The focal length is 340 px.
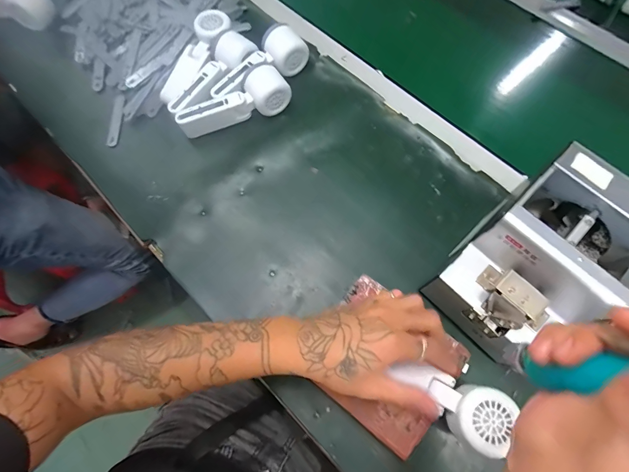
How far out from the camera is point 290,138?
20.04 inches

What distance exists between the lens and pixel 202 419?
0.493 m

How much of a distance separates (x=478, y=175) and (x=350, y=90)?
23.2cm

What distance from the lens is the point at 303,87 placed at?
1.780 ft

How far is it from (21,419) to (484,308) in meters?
0.418

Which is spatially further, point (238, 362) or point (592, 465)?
point (238, 362)

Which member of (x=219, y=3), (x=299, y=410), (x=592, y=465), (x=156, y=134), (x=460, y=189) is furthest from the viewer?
(x=219, y=3)

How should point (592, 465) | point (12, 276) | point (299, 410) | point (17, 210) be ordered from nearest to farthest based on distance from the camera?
1. point (592, 465)
2. point (299, 410)
3. point (17, 210)
4. point (12, 276)

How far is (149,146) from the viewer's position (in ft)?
1.746

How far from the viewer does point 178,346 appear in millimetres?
327

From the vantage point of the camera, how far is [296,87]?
21.34 inches

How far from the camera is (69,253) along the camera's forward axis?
2.483 ft

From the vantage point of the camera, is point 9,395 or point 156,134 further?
point 156,134

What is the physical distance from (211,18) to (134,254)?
1.889 feet

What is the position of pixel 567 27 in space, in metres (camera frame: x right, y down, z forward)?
(0.452, -0.373, 0.604)

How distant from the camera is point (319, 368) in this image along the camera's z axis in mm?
307

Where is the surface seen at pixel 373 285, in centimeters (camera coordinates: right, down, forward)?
(6.8, 5.6, 39.0)

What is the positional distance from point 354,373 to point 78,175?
949 mm

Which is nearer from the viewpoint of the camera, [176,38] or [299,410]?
[299,410]

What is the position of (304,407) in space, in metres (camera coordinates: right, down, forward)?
(-0.011, 0.193, 0.382)

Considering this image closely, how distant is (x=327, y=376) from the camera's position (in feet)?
0.999

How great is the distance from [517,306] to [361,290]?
155 millimetres

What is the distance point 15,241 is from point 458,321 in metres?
0.853
